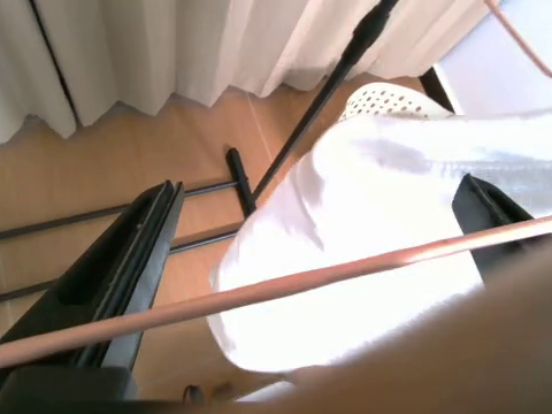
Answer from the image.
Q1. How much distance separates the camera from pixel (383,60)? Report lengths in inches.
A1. 56.2 inches.

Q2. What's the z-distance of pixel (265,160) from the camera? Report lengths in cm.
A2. 131.6 centimeters.

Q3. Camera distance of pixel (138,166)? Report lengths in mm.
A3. 1183 millimeters.

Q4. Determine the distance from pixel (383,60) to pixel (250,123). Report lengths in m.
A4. 0.579 meters.

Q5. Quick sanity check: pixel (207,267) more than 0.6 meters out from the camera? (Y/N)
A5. Y.

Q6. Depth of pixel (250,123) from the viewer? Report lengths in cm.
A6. 135.3 centimeters.

